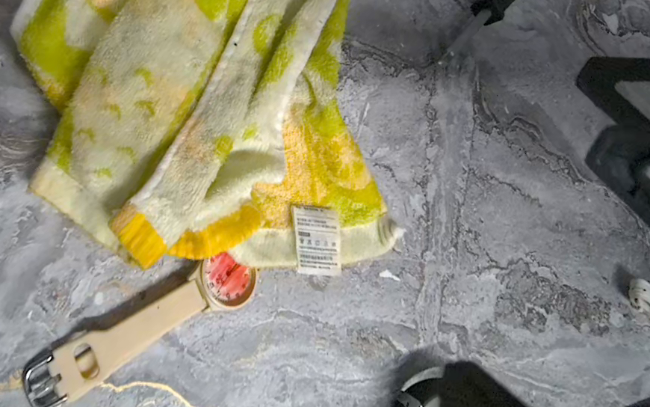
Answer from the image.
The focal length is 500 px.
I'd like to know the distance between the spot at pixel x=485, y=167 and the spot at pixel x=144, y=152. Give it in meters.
Around 0.255 meters, point to point.
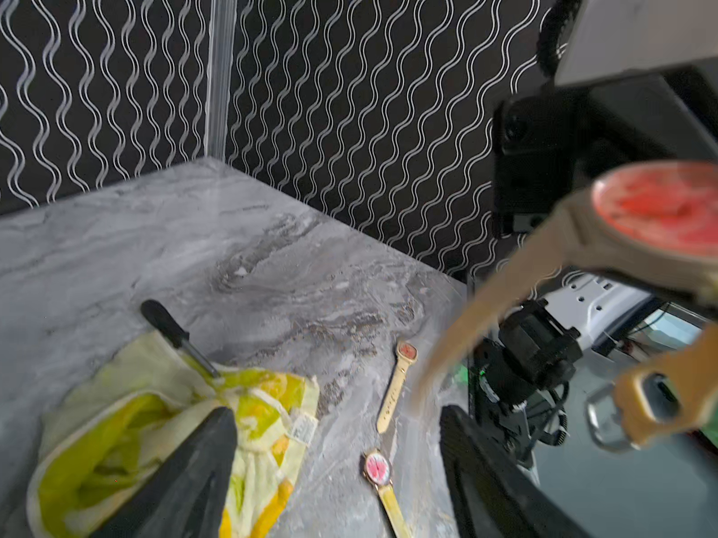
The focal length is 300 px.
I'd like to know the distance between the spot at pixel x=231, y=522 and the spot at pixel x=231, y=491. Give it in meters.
Around 0.021 meters, point to point.
